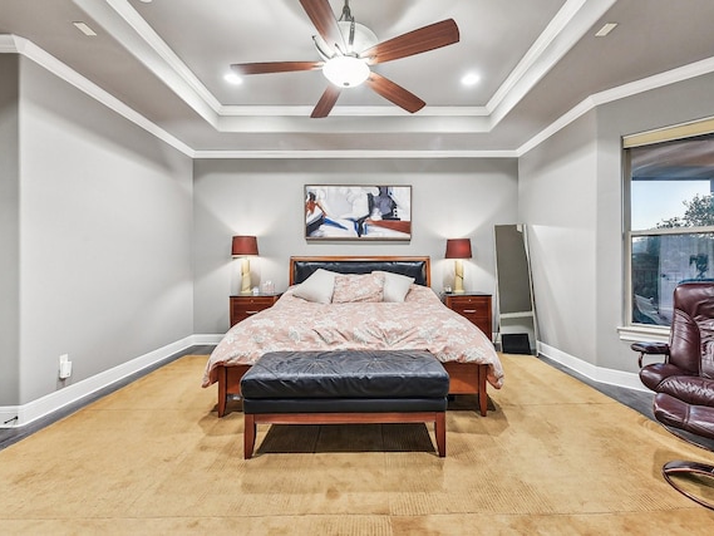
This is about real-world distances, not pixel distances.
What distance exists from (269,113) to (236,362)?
3.18 m

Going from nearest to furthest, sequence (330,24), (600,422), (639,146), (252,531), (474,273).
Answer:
(252,531) → (330,24) → (600,422) → (639,146) → (474,273)

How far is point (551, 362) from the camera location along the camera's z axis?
433 centimetres

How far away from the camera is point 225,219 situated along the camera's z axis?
18.0ft

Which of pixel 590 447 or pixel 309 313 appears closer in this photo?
pixel 590 447

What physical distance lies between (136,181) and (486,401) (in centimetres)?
424

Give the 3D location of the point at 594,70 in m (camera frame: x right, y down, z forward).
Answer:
(2.06, -1.71, 3.14)

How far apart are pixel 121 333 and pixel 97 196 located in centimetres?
140

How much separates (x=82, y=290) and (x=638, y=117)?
5.39 meters

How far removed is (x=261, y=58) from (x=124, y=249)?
243cm

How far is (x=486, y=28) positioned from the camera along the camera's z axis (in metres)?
2.98

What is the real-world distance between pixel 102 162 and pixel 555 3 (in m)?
4.15

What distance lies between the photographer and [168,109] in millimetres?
4047

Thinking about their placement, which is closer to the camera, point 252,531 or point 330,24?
point 252,531

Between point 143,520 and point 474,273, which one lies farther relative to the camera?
point 474,273

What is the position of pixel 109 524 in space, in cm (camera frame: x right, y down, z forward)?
(-116, 121, 178)

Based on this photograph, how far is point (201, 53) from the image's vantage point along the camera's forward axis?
342 centimetres

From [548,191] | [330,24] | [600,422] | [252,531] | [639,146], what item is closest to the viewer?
[252,531]

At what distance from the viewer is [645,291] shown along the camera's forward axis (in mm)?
3518

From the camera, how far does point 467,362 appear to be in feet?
9.48

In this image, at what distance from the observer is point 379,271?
5051mm

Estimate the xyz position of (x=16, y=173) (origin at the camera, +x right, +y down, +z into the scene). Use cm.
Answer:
(-252, -70, 281)

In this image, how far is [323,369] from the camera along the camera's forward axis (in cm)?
238
